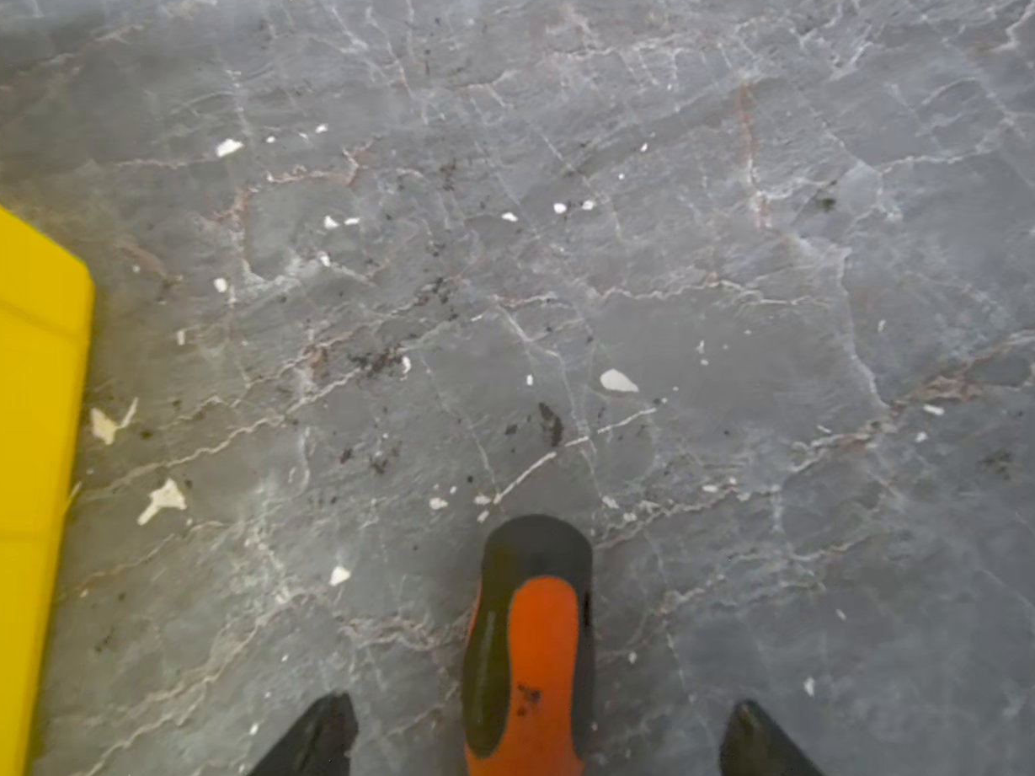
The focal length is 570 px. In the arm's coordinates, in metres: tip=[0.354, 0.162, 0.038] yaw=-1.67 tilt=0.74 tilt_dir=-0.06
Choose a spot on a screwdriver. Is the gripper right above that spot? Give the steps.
Screwdriver: at (526, 768)
Spot straight below the gripper: (536, 709)
Offset right in the image ≈ -0.002 m
Offset up in the image ≈ -0.009 m
Image right, in the arm's axes = (cos(yaw), sin(yaw)) = (cos(-1.67), sin(-1.67)) = (-0.099, -0.995)
Image up, in the arm's axes = (-sin(yaw), cos(yaw)) = (0.995, -0.099)
Move = offset right × image right + offset up × image up = -0.002 × (-0.099, -0.995) + (-0.009) × (0.995, -0.099) = (-0.009, 0.003) m
New position = tip + move = (0.354, 0.162) + (-0.009, 0.003) = (0.345, 0.165) m
Distance to move = √((-0.009)² + 0.003²) = 0.009 m
Lined up (within 0.02 m)? 0.009 < 0.02, so yes
